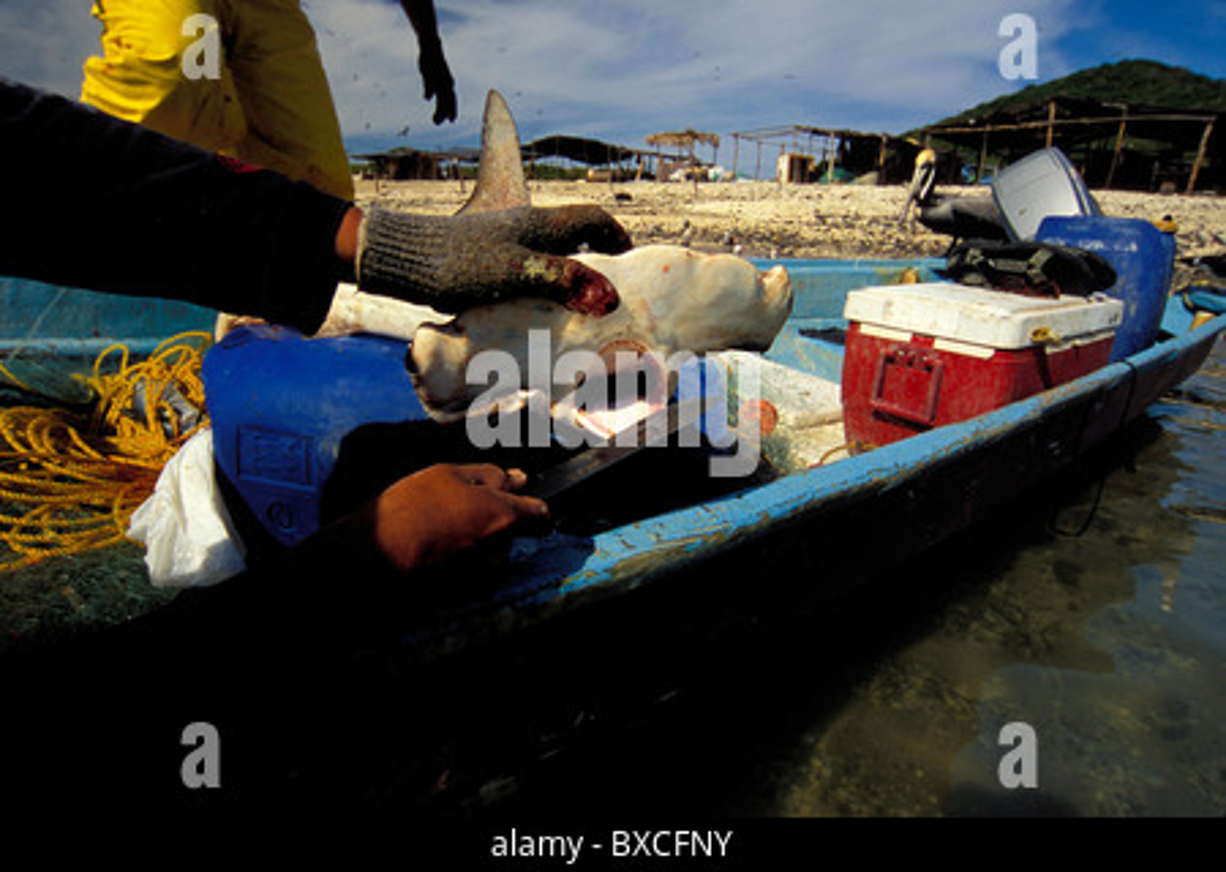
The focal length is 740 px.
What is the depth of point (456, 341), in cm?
66.8
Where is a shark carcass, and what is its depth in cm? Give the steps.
Location: (627, 333)
Endpoints: (333, 312), (791, 295)
Apparent span = √((791 - 333)² + (312 - 295)²) = 458 px
Real span ≈ 45.0 cm
Depth = focal length × real span / apparent span = 740 × 45.0 / 458 = 72.7 cm
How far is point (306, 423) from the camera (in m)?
0.894
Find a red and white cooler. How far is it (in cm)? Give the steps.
Location: (960, 352)
Endpoints: (843, 377), (1121, 317)
Apparent span = √((1121 - 843)² + (377 - 317)²) = 284 px
Real span ≈ 55.0 cm
Depth = focal length × real span / apparent span = 740 × 55.0 / 284 = 143.3 cm
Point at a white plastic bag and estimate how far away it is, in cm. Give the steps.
Location: (189, 521)
Endpoints: (189, 440), (189, 587)
Apparent span = 587 - 440 = 147 px
Real span ≈ 18.1 cm
Depth = focal length × real span / apparent span = 740 × 18.1 / 147 = 91.1 cm
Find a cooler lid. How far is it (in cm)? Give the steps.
Location: (982, 314)
Endpoints: (848, 306), (1118, 322)
Apparent span = √((1118 - 848)² + (322 - 306)²) = 270 px
Real span ≈ 50.8 cm
Depth = focal length × real span / apparent span = 740 × 50.8 / 270 = 139.2 cm
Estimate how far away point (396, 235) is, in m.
0.634
